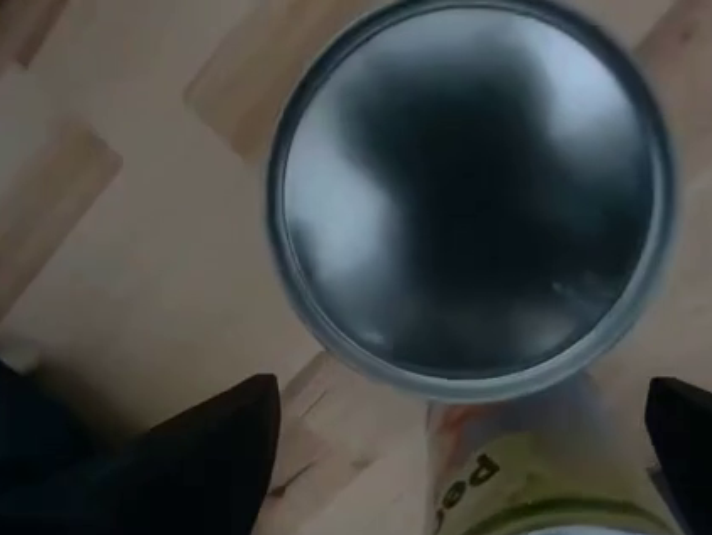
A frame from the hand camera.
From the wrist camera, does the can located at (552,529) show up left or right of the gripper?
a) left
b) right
b
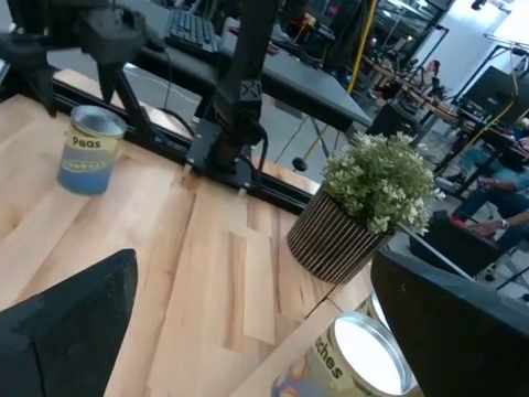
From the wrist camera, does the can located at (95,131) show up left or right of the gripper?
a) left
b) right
a
